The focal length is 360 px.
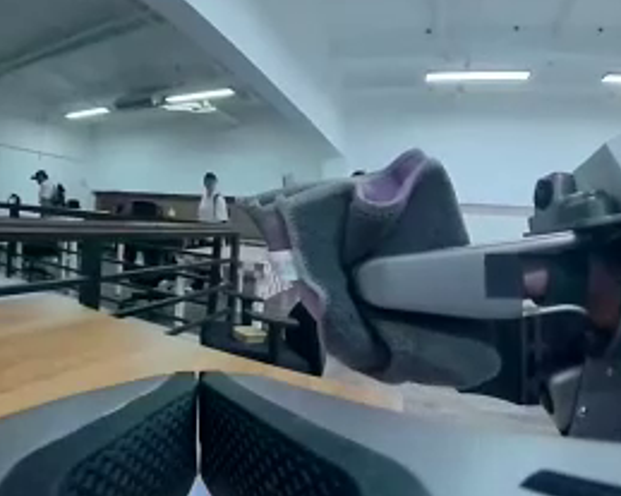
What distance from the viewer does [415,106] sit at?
5968 mm

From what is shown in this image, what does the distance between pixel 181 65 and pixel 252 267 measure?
3.61 metres

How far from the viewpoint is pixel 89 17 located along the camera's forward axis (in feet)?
10.04

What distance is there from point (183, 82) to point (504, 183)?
17.618 feet

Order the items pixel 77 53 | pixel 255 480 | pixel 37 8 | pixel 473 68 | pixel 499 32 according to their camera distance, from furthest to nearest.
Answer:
1. pixel 473 68
2. pixel 499 32
3. pixel 77 53
4. pixel 37 8
5. pixel 255 480

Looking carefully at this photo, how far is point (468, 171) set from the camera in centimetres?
589.5

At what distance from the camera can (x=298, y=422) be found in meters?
0.09

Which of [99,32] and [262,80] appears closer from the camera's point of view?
[262,80]

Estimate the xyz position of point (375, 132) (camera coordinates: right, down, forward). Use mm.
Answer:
(1132, -1876, 6033)

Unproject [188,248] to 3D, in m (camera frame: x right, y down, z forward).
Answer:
(-1.045, 0.016, 3.030)

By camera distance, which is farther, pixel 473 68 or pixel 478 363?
pixel 473 68

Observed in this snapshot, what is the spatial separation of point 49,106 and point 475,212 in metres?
7.08

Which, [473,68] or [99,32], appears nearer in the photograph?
[99,32]

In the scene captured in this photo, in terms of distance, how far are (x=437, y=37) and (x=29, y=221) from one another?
17.284 ft

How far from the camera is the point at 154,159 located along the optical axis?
530.6 cm

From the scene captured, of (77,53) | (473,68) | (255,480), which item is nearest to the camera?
(255,480)

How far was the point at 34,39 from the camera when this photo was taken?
3180mm

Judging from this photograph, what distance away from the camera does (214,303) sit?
8.306 ft

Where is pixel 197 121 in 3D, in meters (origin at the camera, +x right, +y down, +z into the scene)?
(-1.771, -2.084, 5.472)

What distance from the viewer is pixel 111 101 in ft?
15.62

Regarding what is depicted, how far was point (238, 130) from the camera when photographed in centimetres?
559.8

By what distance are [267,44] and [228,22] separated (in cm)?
74.0

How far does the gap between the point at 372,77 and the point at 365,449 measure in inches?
246.25
